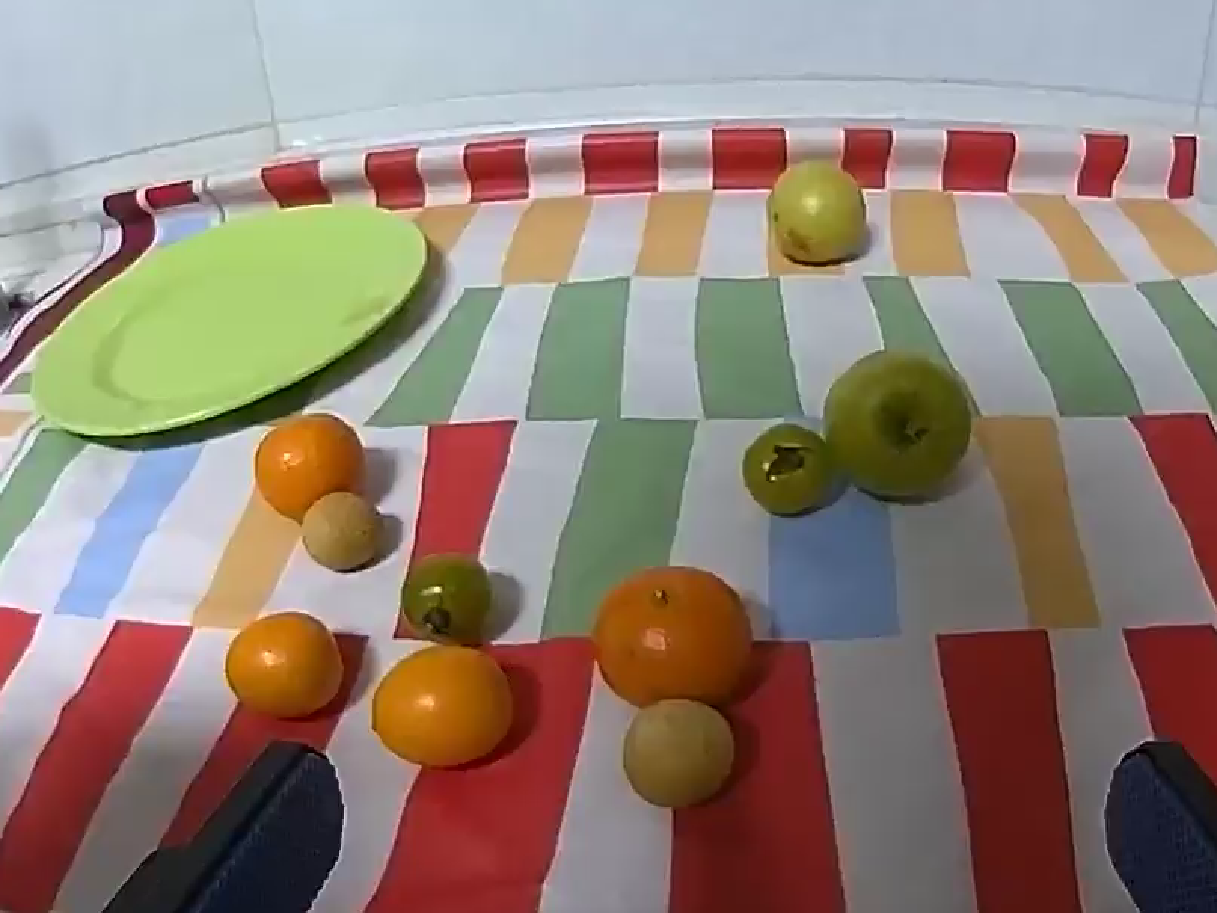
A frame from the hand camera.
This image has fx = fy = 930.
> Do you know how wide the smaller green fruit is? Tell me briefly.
About 30 mm across.
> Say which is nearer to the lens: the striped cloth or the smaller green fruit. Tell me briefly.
It's the striped cloth.
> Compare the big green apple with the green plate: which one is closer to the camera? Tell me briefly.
It's the big green apple.
